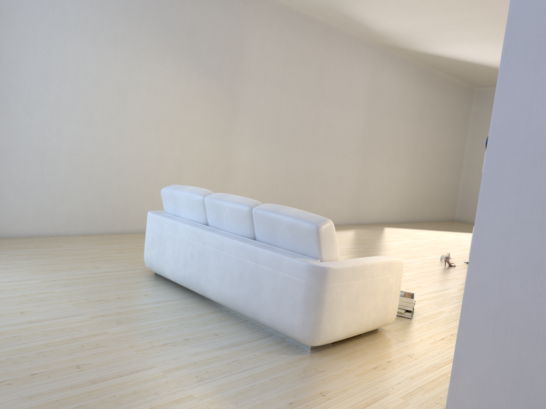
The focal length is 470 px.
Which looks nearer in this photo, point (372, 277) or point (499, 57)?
point (372, 277)

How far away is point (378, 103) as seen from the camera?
31.3ft

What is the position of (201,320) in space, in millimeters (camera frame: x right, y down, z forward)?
(-500, 812, 3297)

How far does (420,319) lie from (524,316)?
6.30ft

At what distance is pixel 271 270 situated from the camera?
10.2 feet

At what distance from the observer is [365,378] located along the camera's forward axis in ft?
8.83

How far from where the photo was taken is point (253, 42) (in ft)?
23.2

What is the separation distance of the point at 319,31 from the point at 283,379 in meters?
6.73

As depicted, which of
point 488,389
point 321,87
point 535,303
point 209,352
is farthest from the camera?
point 321,87

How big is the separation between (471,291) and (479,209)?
384 mm

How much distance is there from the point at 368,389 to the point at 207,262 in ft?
5.12

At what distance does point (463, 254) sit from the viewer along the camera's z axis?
7383 mm

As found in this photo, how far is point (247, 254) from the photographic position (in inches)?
129

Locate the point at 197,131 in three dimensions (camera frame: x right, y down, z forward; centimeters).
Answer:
(-105, -102, 660)

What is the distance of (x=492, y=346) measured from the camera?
212 cm

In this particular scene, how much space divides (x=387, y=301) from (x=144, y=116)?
4.04 m

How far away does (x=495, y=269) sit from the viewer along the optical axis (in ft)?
6.93

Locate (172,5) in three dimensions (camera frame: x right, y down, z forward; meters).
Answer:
(-1.28, -2.55, 6.05)

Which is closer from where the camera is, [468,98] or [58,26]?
[58,26]

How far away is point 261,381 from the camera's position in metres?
2.51

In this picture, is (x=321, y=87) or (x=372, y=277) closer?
(x=372, y=277)

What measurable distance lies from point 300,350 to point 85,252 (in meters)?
2.85

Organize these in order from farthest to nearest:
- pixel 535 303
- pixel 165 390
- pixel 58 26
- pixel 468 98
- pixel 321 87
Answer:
pixel 468 98 → pixel 321 87 → pixel 58 26 → pixel 165 390 → pixel 535 303
